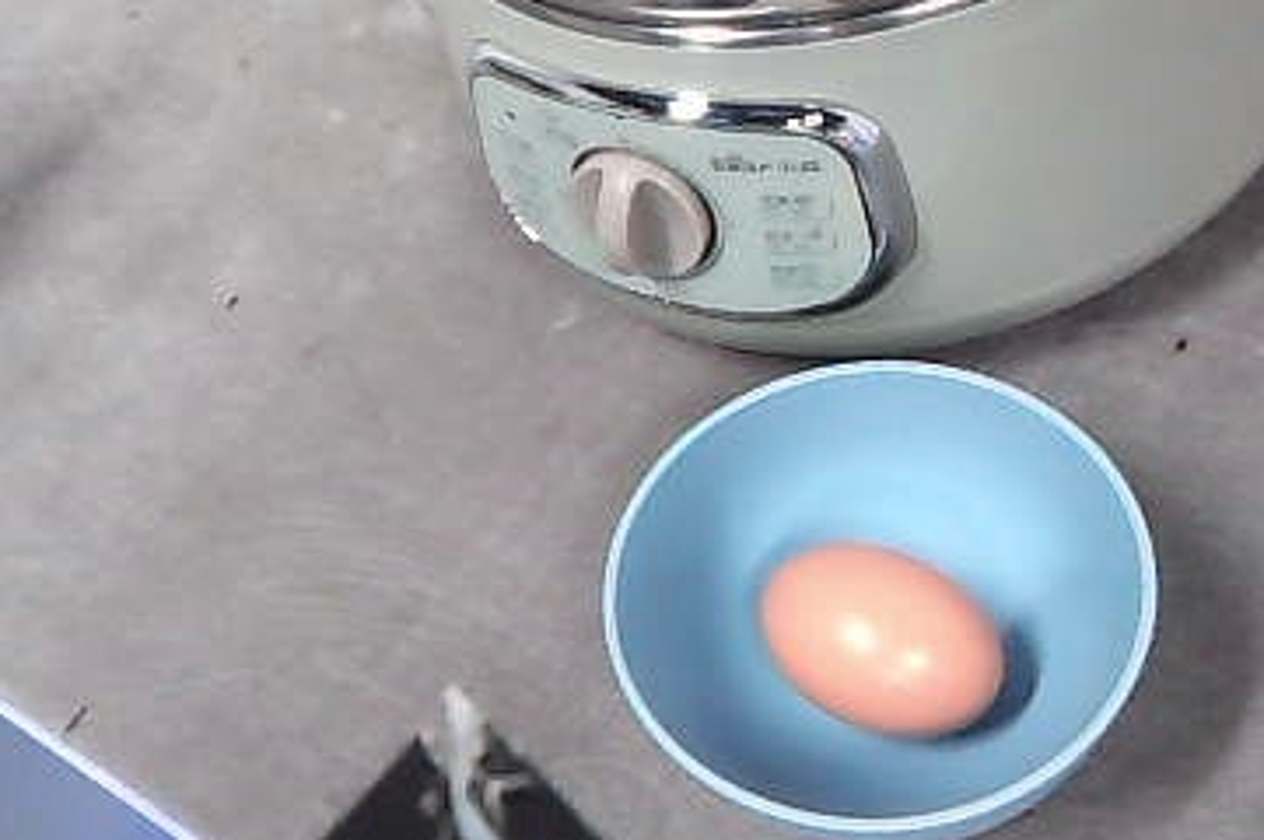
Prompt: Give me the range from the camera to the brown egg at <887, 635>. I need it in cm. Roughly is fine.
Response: Approximately 37 cm.

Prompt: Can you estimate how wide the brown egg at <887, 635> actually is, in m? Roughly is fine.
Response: I'd say 0.06 m.

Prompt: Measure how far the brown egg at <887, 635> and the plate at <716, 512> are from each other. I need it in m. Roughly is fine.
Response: My estimate is 0.06 m.

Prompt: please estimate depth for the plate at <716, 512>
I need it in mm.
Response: Estimated at 401 mm.

